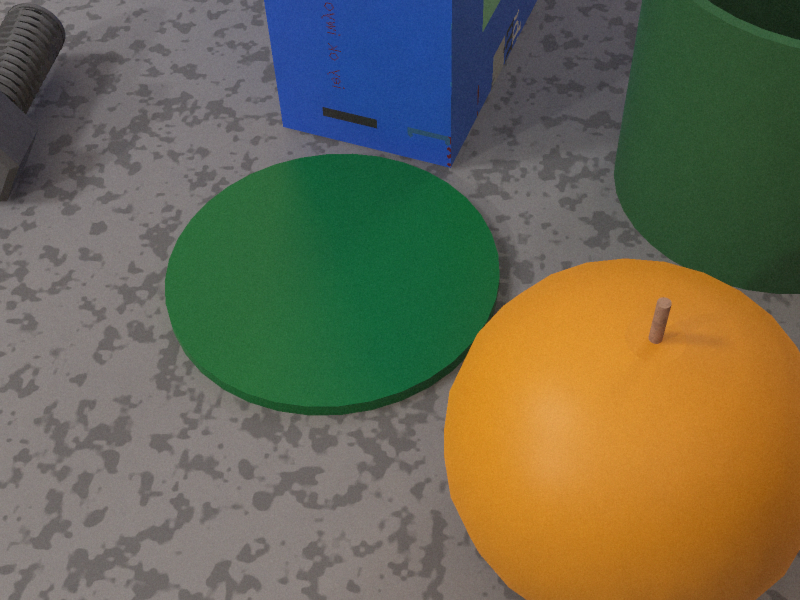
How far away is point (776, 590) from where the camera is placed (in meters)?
0.236

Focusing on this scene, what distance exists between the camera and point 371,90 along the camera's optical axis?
0.313m

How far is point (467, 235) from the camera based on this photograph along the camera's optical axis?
0.302 m

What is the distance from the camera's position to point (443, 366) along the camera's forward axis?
0.273 m

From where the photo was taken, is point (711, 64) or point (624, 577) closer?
point (624, 577)

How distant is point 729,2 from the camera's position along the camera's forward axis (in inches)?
12.37

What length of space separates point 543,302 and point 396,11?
116mm

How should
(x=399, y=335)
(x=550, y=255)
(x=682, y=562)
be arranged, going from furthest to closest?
(x=550, y=255) > (x=399, y=335) > (x=682, y=562)

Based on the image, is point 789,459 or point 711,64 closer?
point 789,459

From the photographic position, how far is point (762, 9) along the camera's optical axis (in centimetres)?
31.7

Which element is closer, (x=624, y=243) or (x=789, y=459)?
(x=789, y=459)

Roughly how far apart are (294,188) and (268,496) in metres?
0.101

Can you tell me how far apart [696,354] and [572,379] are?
2.3 centimetres

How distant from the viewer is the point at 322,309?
0.939ft

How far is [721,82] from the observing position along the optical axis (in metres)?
0.249

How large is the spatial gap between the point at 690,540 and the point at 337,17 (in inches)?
7.01

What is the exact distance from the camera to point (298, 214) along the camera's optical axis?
30.9cm

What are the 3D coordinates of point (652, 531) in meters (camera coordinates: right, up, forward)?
(0.044, -0.040, 0.184)

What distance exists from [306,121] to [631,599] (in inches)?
7.57

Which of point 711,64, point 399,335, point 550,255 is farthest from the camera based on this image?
point 550,255

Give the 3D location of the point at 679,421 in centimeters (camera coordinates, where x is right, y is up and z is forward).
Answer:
(4.8, -2.1, 18.5)

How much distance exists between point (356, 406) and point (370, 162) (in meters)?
0.088

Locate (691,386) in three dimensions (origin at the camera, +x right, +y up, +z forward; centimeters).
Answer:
(5.1, -1.5, 18.8)
